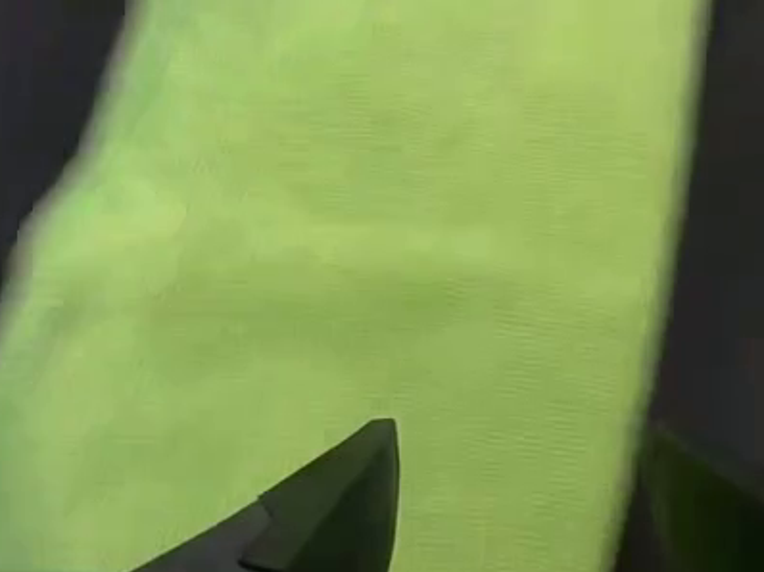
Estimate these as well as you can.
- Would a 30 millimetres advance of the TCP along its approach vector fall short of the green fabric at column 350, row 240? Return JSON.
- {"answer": true}
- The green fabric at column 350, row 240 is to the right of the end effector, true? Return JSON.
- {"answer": false}
